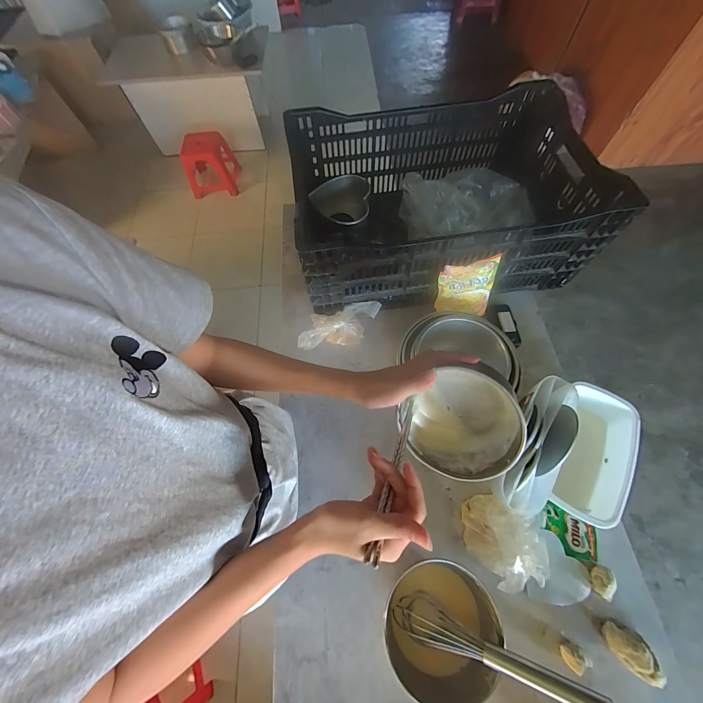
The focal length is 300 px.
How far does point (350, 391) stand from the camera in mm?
359

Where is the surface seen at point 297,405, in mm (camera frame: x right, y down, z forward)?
(-111, 111, 607)

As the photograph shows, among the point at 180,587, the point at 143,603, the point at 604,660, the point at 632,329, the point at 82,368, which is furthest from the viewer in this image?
the point at 632,329

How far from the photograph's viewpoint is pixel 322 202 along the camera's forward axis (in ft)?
2.569

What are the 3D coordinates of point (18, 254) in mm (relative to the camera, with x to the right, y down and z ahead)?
(-193, -56, 172)

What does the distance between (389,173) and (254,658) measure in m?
1.537

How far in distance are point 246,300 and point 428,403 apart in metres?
1.315

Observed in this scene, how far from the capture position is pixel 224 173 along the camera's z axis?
5.769 feet

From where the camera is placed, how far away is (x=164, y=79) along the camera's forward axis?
1601 mm

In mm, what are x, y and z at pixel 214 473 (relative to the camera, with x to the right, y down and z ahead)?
(-127, 114, 276)

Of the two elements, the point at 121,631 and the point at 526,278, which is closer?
the point at 121,631

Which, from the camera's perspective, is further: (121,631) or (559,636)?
(559,636)

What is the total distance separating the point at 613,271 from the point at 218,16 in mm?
2390

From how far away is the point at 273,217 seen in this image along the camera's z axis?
1.891 metres

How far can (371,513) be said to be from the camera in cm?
25.0

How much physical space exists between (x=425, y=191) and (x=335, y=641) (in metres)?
0.890

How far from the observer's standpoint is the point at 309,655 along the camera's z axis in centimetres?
45.3

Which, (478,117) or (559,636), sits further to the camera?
(478,117)

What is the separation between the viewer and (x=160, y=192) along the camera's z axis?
191.6 centimetres

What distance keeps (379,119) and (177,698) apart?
5.257 feet

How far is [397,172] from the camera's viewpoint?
2.605 feet

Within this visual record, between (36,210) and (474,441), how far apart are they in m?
0.459

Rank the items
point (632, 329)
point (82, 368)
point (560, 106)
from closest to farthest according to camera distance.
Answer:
point (82, 368) < point (560, 106) < point (632, 329)
